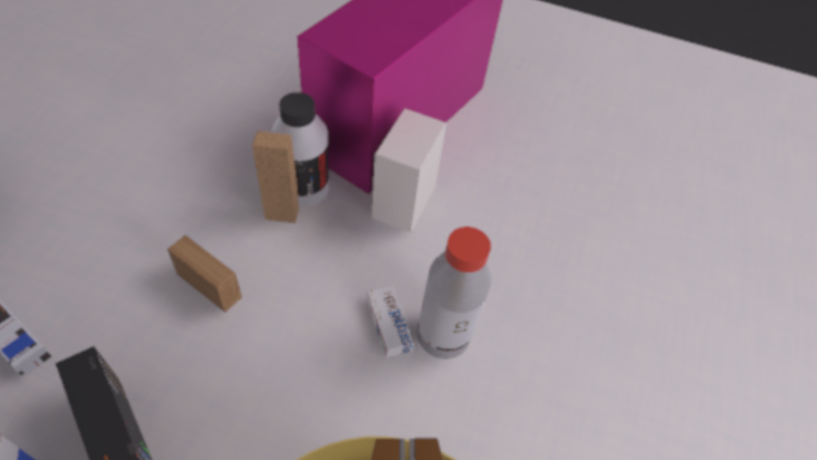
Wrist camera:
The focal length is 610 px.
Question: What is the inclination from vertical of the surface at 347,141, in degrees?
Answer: 0°

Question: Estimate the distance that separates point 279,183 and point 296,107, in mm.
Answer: 66 mm

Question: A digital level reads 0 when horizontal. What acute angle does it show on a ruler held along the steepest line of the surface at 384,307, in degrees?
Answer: 0°

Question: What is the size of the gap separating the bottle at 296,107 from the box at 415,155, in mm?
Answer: 52 mm

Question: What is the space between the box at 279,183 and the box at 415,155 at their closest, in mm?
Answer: 70 mm

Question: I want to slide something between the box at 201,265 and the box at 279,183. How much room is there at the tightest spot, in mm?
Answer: 73 mm

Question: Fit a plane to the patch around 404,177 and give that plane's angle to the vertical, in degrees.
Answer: 0°

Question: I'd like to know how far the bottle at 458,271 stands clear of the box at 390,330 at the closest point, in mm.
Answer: 7 mm

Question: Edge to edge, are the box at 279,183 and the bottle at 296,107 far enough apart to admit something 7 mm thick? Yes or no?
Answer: no

